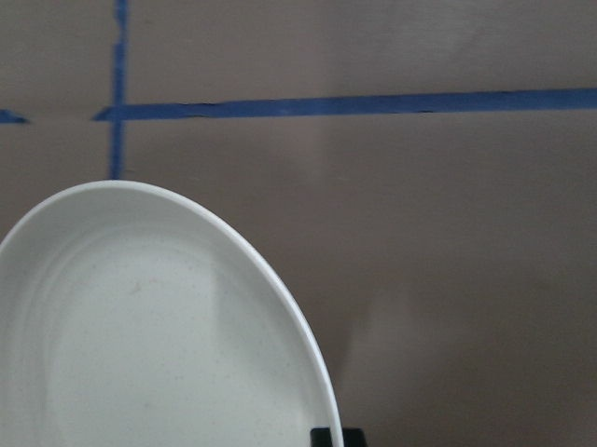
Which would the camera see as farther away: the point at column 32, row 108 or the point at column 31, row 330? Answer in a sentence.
Comparing the point at column 32, row 108 with the point at column 31, row 330, the object at greater depth is the point at column 32, row 108.
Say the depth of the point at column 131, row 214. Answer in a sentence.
The range from the camera to the point at column 131, row 214 is 192 mm.
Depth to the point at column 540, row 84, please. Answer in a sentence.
The estimated depth of the point at column 540, row 84 from the camera is 215 mm.
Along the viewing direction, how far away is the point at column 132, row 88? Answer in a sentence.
The camera sees the point at column 132, row 88 at a depth of 276 mm.
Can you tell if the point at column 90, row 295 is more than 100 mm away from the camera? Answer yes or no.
yes
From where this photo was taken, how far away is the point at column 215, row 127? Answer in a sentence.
From the lens, the point at column 215, row 127 is about 260 mm away.
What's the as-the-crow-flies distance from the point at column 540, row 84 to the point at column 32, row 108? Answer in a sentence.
The estimated distance from the point at column 32, row 108 to the point at column 540, row 84 is 316 mm.
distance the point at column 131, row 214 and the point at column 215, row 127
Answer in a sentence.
Between the point at column 131, row 214 and the point at column 215, row 127, the distance is 90 mm.
